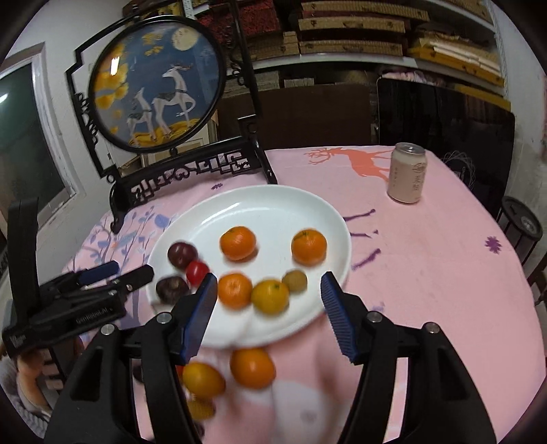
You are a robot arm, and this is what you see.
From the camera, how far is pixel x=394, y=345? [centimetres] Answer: 5.7
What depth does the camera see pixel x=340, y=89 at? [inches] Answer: 33.0
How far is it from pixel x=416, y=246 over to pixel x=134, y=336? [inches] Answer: 11.8
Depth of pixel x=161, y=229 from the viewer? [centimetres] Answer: 35.5
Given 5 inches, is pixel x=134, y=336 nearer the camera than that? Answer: Yes
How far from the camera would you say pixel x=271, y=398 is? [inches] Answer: 5.3
